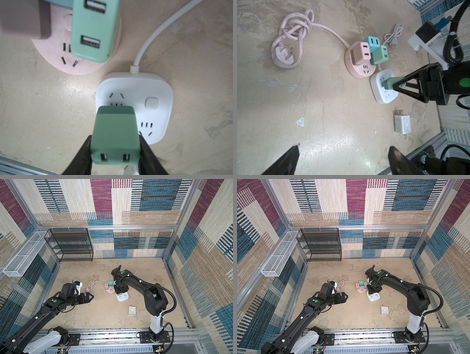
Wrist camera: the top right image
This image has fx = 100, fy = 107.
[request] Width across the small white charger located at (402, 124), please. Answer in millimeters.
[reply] It's about 56 mm across.
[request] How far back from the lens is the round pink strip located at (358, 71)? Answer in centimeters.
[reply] 26.9 cm, roughly.
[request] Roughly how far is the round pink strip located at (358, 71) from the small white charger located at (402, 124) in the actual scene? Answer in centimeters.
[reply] Around 23.7 cm.
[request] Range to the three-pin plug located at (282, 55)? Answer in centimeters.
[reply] About 18.3 cm.
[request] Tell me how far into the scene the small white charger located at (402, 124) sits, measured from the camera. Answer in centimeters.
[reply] 33.5 cm, roughly.
